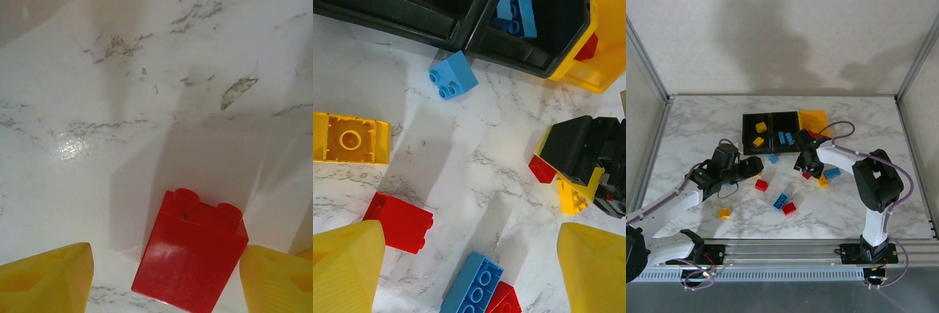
The marble table seen at column 87, row 98 is at a depth of 9.5 centimeters.
The camera depth at the red brick seen at column 191, row 254 is 8.8 centimeters.
In terms of distance to the camera, between the surface at column 61, row 279 and the surface at column 87, row 171 the larger belongs to the surface at column 87, row 171.
From the lens, the surface at column 68, row 81 is about 9.4 centimeters away.
The marble table seen at column 87, row 98 lies at a distance from the red brick seen at column 191, row 254 of about 6.7 centimeters.
